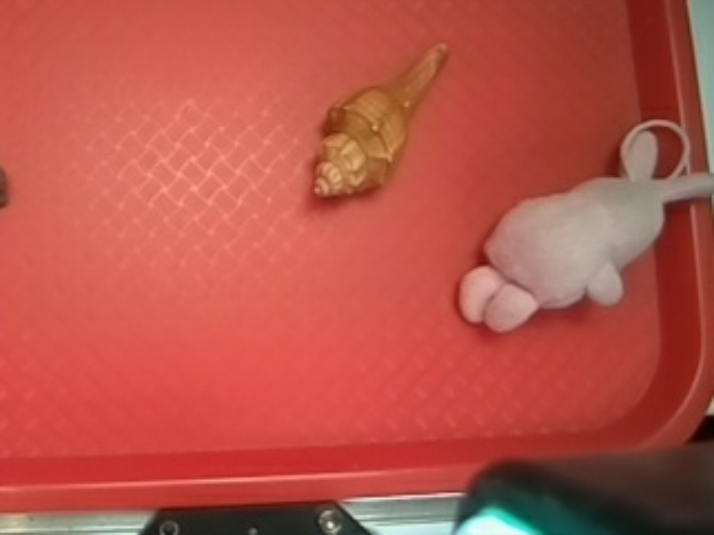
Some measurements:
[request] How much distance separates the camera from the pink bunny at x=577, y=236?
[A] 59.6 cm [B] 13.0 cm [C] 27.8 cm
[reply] C
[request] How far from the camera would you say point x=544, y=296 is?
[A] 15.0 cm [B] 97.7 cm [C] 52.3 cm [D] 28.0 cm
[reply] D
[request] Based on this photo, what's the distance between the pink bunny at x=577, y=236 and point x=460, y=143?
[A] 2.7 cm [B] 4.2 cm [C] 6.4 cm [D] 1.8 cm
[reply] C
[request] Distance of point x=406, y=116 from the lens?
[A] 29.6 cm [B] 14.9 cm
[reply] A
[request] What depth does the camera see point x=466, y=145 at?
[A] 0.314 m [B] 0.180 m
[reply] A
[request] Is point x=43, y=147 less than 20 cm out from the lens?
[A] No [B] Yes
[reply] A
